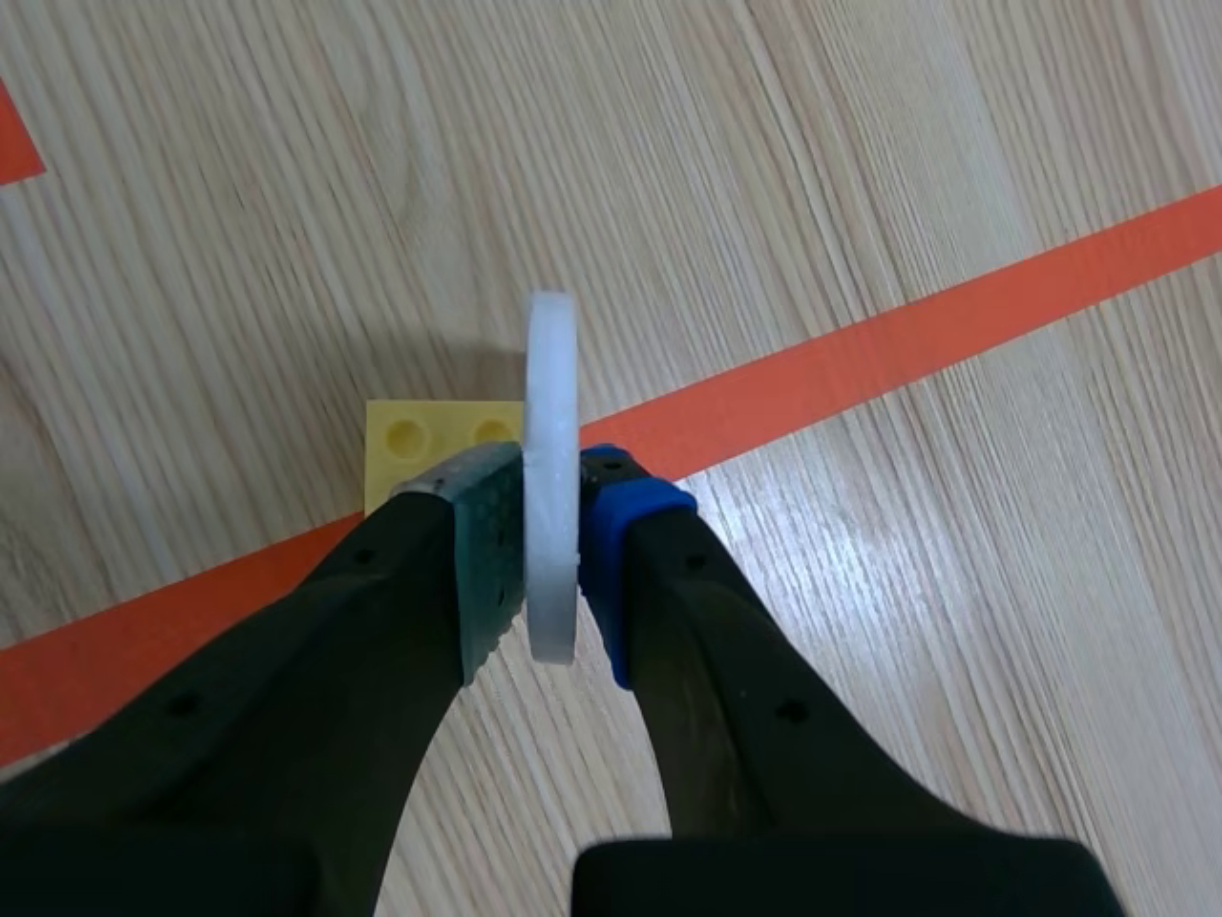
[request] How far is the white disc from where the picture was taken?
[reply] About 3.6 inches.
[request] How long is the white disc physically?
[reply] About 1.9 inches.
